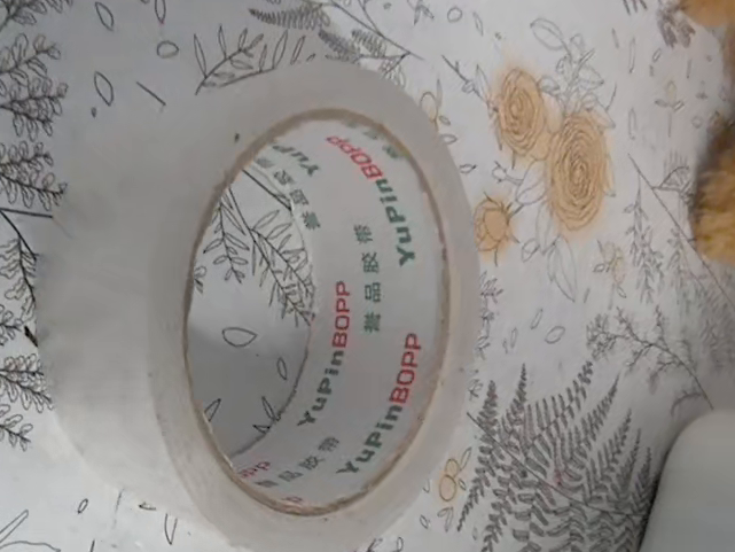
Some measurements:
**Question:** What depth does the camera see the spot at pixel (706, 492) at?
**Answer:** Around 14.4 inches.

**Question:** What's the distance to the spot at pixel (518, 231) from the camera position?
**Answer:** I'd say 11.9 inches.

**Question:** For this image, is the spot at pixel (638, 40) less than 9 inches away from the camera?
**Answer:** No

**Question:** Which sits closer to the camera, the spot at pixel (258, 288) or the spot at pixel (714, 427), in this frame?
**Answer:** That's the spot at pixel (258, 288).

